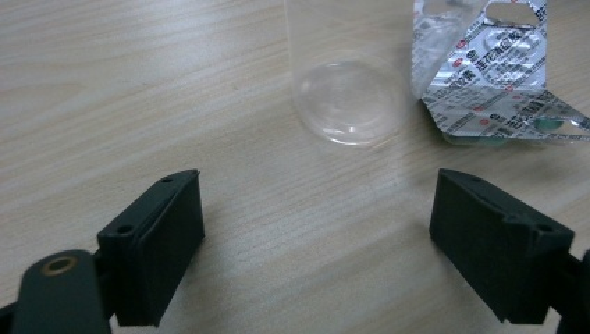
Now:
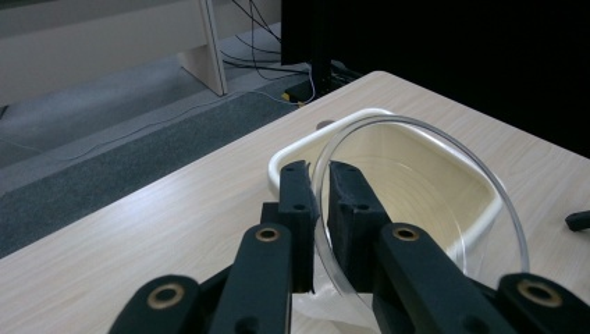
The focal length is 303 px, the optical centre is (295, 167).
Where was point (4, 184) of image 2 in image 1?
out of view
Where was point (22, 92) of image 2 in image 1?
out of view
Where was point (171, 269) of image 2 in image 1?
out of view
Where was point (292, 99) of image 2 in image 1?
out of view
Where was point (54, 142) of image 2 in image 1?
out of view
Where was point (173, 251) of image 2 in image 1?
out of view
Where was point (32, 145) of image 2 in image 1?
out of view
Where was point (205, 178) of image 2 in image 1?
out of view
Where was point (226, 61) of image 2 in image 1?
out of view
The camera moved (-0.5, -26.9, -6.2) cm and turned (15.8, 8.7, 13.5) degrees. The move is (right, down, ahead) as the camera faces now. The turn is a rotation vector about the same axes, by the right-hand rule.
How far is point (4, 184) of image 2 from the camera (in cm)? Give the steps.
Match in image 1: out of view, so can't triangulate
Estimated depth ≈ 136.6 cm
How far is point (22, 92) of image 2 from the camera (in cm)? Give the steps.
Match in image 1: out of view, so can't triangulate
Estimated depth ≈ 127.7 cm
